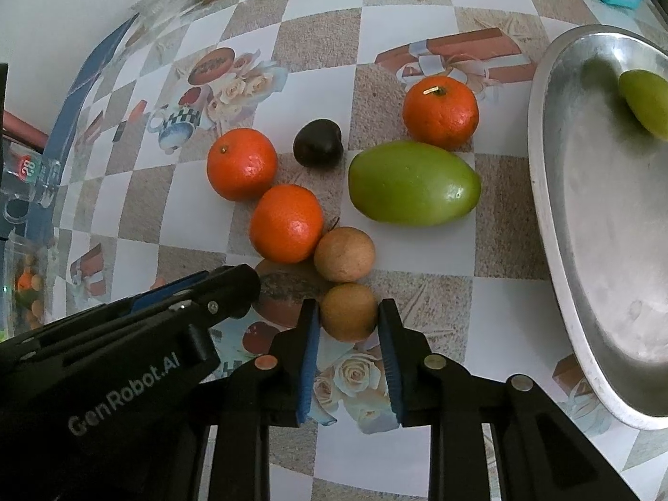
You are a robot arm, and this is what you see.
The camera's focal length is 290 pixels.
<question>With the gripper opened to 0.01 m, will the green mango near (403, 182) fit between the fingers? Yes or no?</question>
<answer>No</answer>
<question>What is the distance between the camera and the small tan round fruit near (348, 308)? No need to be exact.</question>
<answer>12 cm</answer>
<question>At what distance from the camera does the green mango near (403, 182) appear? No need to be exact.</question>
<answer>11 cm</answer>
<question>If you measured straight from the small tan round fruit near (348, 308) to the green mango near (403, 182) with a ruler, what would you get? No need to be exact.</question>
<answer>6 cm</answer>
